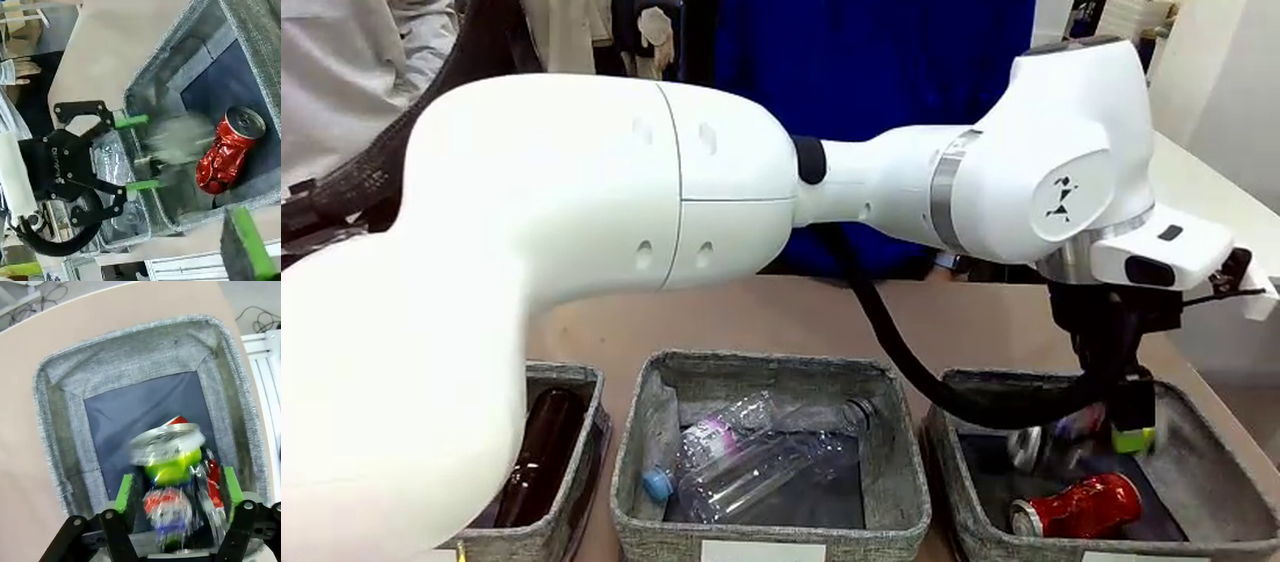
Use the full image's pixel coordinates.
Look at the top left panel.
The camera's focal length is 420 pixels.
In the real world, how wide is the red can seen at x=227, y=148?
4.5 cm.
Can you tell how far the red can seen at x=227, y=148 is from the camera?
47.9 cm.
